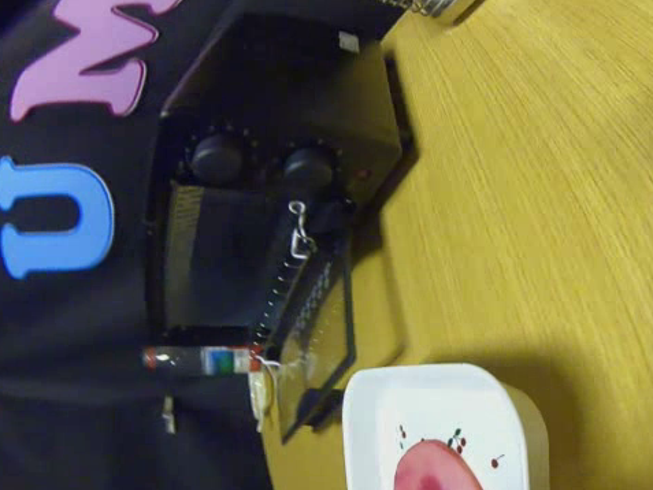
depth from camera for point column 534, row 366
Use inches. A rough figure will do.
~8 inches.
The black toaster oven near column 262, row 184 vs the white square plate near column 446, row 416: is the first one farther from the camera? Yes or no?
Yes.
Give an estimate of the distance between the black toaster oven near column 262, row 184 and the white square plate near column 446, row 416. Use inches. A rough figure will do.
~9 inches.
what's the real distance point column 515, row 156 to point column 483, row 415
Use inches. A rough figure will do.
~7 inches.
